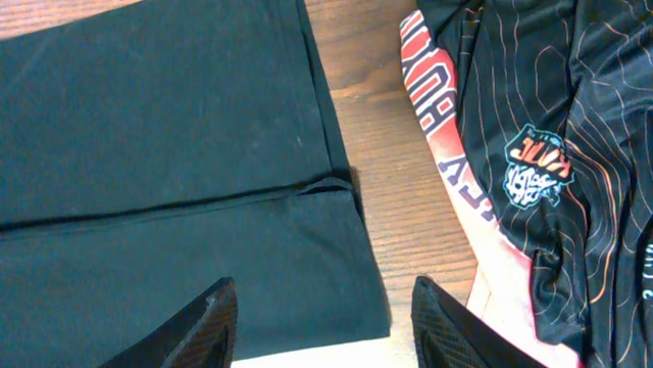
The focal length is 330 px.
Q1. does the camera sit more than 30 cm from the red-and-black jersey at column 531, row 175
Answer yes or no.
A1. No.

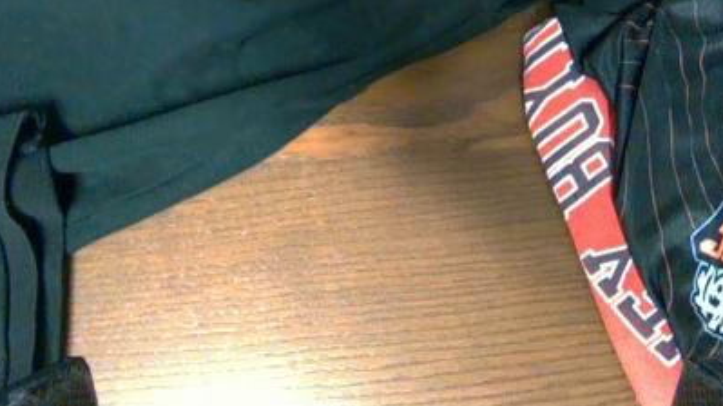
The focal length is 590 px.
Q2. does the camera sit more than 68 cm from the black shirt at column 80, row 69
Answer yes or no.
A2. No.

